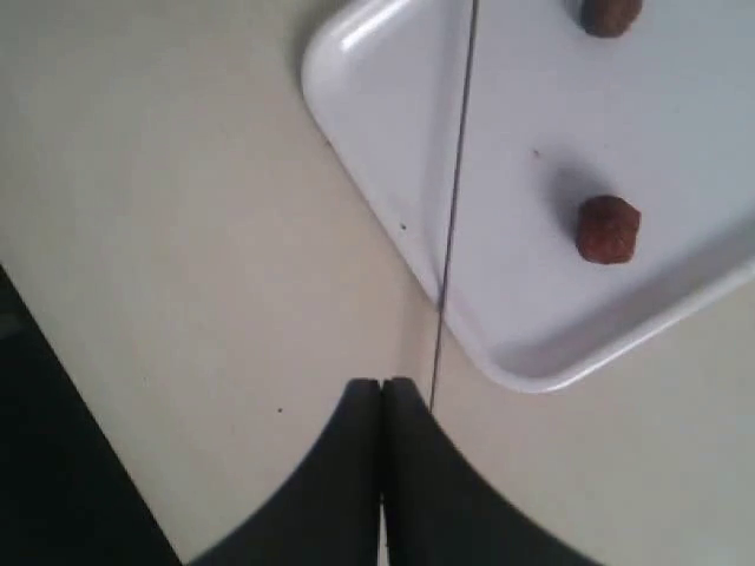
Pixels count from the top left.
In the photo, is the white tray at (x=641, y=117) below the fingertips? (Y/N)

N.

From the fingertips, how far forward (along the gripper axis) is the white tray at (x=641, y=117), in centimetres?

15.9 centimetres.

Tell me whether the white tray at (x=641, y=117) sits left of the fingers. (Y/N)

N.

